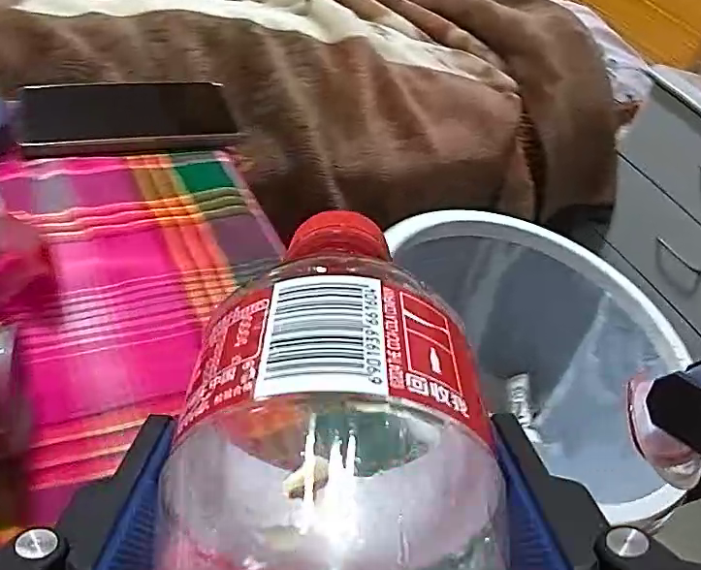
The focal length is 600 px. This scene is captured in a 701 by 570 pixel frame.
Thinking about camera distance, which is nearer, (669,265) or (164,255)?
(164,255)

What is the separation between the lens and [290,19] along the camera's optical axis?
0.697 metres

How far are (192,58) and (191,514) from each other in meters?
0.595

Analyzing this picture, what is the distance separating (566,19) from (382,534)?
941 millimetres

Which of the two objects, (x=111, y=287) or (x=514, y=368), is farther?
(x=514, y=368)

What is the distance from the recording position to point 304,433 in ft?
0.266

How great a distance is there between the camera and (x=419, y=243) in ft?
1.272

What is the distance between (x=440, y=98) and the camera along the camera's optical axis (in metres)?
0.759

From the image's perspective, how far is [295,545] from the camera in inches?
2.80

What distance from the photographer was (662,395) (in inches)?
6.32

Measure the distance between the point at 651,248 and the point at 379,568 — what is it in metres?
0.948

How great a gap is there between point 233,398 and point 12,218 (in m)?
0.198

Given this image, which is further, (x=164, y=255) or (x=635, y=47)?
(x=635, y=47)

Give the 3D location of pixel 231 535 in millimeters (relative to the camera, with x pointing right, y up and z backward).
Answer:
(-16, -34, -75)

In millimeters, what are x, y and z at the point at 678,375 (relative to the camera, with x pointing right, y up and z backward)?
(98, -28, -159)

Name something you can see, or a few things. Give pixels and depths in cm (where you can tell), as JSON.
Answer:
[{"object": "white trash bin", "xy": [439, 227], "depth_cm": 39.4}, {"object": "phone", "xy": [129, 115], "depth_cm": 37.7}, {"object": "pink plaid sheet", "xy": [148, 251], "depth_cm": 30.4}, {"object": "empty clear plastic bottle", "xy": [342, 464]}]

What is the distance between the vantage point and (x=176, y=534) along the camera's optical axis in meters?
0.081

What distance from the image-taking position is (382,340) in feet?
0.311
